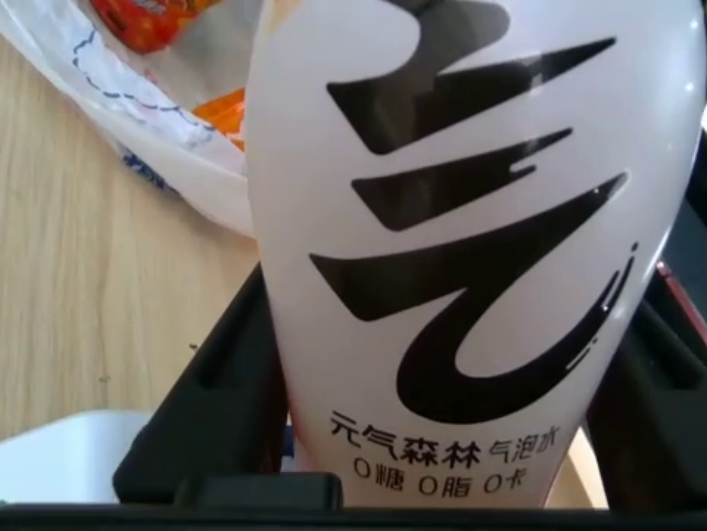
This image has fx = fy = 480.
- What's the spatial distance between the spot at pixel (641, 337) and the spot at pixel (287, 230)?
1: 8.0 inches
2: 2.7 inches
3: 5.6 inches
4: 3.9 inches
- 2
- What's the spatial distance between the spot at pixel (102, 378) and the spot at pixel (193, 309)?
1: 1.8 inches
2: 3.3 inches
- 2
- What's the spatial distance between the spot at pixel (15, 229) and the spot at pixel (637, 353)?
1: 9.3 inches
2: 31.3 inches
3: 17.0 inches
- 1
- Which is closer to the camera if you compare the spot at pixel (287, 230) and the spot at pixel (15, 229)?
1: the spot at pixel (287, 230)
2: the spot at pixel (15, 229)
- 1
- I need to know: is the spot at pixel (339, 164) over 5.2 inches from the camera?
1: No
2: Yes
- 1
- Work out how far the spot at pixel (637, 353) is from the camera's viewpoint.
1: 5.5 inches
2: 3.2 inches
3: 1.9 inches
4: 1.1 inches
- 2
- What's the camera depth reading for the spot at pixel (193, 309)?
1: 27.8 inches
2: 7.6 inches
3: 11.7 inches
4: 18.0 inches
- 3
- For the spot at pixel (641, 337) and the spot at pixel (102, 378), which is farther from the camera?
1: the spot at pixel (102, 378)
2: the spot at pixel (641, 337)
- 1
